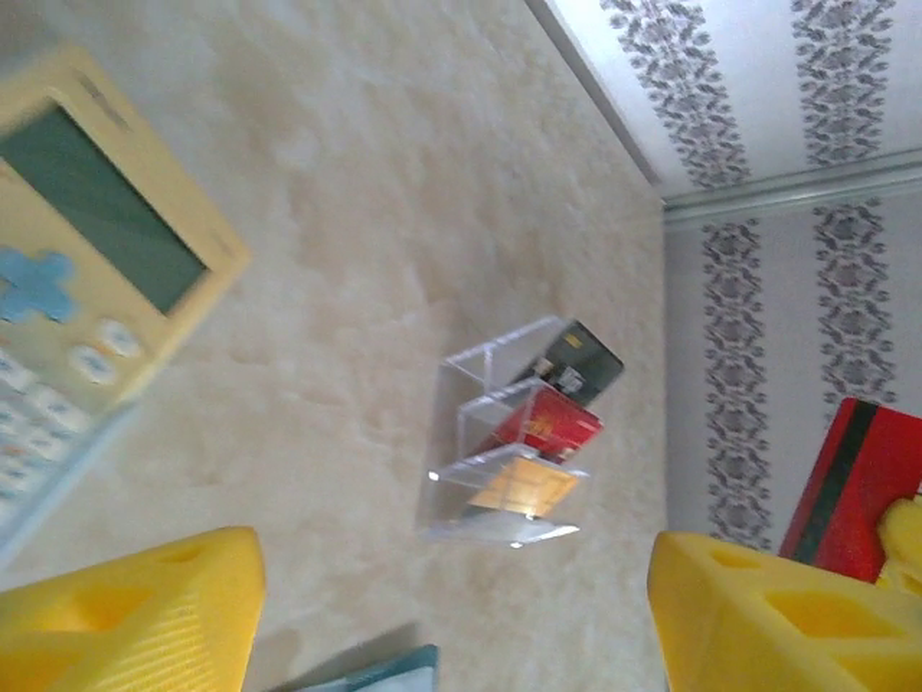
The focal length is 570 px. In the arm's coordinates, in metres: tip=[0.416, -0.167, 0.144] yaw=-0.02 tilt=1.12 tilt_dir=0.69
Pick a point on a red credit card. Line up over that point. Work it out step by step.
Red credit card: pixel (869, 464)
Going straight down, the gripper lands at: (82, 507)
Error right in the picture ≈ 0.182 m
Error up in the picture ≈ 0.013 m
Picture right, in the arm's axes = (cos(yaw), sin(yaw)) = (cos(-0.02), sin(-0.02)) = (1.000, -0.020)
Picture up, in the arm's axes = (-sin(yaw), cos(yaw)) = (0.020, 1.000)
Move = error right × picture right + error up × picture up = 0.182 × (1.000, -0.020) + 0.013 × (0.020, 1.000) = (0.182, 0.009) m
Goal = tip + move = (0.416, -0.167) + (0.182, 0.009) = (0.598, -0.158) m
Distance to move = √(0.182² + 0.009²) = 0.182 m
Already lined up (within 0.02 m)? 0.182 ≥ 0.02, so no
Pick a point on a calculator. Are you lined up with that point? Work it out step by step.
Calculator: pixel (120, 255)
Going straight down, the gripper lands at: (82, 507)
Error right in the picture ≈ -0.005 m, after correcting for the viewing angle (in raw pixels, the point is right of the landing spot)
Error up in the picture ≈ 0.070 m
Picture right, in the arm's axes = (cos(yaw), sin(yaw)) = (cos(-0.02), sin(-0.02)) = (1.000, -0.020)
Picture up, in the arm's axes = (-sin(yaw), cos(yaw)) = (0.020, 1.000)
Move = error right × picture right + error up × picture up = -0.005 × (1.000, -0.020) + 0.070 × (0.020, 1.000) = (-0.004, 0.070) m
Goal = tip + move = (0.416, -0.167) + (-0.004, 0.070) = (0.412, -0.097) m
Distance to move = √((-0.004)² + 0.070²) = 0.070 m
Lined up (within 0.02 m)? 0.070 ≥ 0.02, so no
